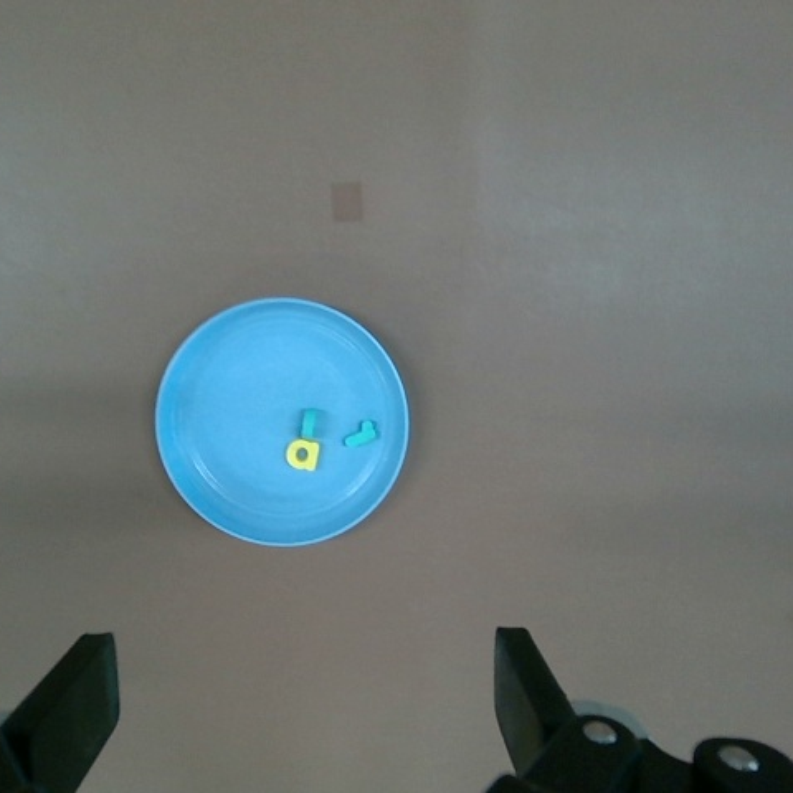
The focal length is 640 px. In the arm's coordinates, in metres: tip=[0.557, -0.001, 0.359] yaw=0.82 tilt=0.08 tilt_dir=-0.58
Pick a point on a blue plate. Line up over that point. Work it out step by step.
Blue plate: pixel (273, 359)
Spot straight below the gripper: (331, 407)
Error right in the image ≈ -0.046 m
Error up in the image ≈ 0.041 m
Image right, in the arm's axes = (cos(yaw), sin(yaw)) = (cos(0.82), sin(0.82)) = (0.682, 0.731)
Image up, in the arm's axes = (-sin(yaw), cos(yaw)) = (-0.731, 0.682)
Move = error right × image right + error up × image up = -0.046 × (0.682, 0.731) + 0.041 × (-0.731, 0.682) = (-0.061, -0.006) m
Target = tip + move = (0.557, -0.001) + (-0.061, -0.006) = (0.496, -0.007) m
Length of the move = √((-0.061)² + (-0.006)²) = 0.061 m
Lined up before the move (within 0.02 m)? 0.061 ≥ 0.02, so no
